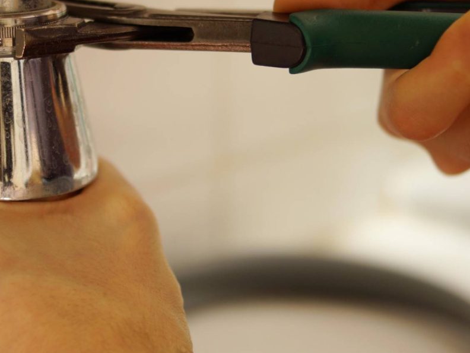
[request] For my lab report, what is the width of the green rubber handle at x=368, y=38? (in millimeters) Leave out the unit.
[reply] 19
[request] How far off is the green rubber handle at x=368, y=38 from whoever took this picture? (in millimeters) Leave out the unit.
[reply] 409
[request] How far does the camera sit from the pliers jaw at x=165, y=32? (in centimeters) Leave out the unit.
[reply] 42.5
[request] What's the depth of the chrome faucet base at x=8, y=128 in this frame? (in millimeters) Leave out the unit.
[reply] 403
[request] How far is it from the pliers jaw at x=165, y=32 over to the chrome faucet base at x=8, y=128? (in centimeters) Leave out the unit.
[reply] 6.5
